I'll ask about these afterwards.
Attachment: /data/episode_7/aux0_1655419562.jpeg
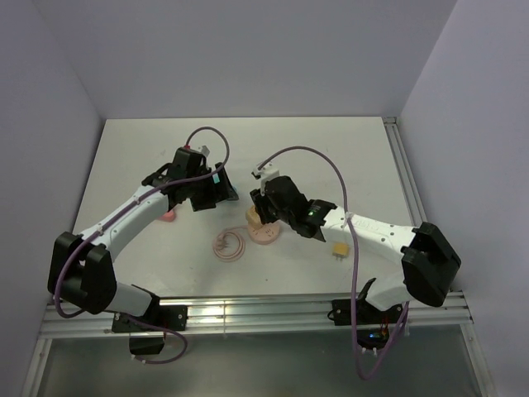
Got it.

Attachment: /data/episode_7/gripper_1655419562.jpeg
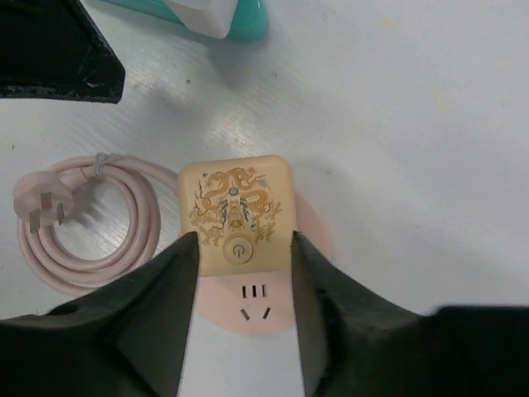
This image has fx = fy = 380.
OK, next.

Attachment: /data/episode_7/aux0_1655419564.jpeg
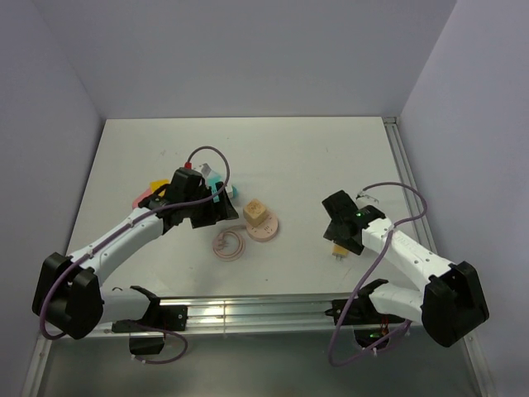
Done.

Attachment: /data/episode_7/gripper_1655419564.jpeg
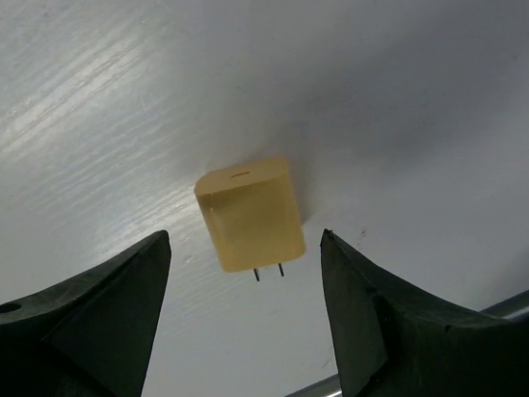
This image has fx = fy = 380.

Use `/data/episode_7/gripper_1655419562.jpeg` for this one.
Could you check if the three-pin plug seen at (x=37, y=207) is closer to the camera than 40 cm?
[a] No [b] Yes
b
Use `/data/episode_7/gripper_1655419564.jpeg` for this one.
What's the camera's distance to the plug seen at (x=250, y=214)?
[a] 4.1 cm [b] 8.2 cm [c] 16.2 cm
c
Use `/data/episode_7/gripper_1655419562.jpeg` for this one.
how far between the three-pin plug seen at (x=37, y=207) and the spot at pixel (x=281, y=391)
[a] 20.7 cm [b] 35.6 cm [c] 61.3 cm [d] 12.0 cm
a
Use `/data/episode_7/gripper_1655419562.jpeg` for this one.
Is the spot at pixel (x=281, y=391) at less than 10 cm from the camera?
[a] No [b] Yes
a
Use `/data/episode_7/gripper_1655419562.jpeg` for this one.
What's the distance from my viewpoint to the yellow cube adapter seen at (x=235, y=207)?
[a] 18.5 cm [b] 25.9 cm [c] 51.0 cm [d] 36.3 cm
a
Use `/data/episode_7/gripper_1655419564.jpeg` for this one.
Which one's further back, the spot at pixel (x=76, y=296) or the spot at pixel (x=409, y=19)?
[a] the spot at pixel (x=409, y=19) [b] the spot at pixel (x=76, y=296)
a
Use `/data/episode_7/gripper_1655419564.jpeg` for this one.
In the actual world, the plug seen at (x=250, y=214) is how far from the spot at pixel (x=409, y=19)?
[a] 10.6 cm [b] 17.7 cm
a
